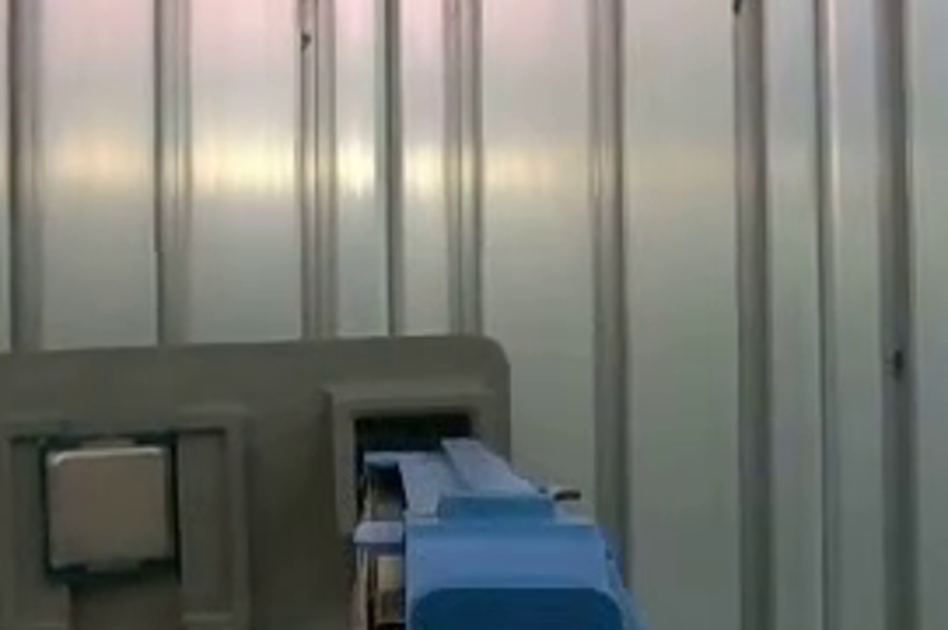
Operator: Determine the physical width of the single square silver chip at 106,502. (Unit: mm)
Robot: 32 millimeters
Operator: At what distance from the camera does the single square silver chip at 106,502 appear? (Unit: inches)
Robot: 14.2 inches
